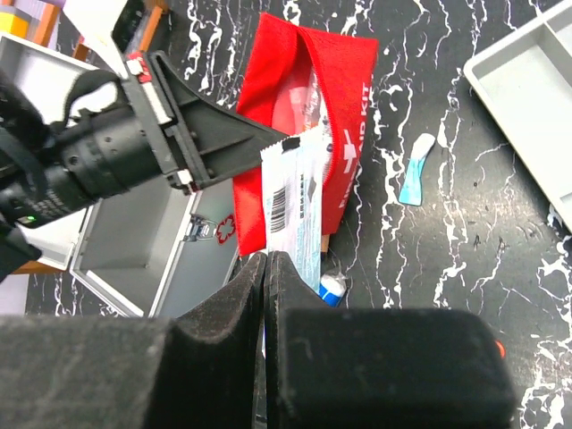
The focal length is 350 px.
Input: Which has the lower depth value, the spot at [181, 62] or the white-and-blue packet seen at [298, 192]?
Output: The white-and-blue packet seen at [298, 192]
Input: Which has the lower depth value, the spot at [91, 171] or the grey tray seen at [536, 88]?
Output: The spot at [91, 171]
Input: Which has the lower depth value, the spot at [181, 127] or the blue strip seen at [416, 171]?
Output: The spot at [181, 127]
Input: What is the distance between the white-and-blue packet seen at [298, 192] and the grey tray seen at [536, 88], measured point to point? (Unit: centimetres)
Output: 31.2 cm
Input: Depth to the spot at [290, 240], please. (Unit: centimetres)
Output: 15.4 cm
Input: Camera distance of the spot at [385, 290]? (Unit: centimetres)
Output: 37.7 cm
